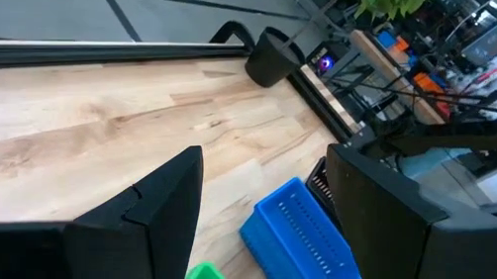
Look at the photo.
Input: how far r the fingers from the blue basket located at (289, 208)
Output: 39.9 cm
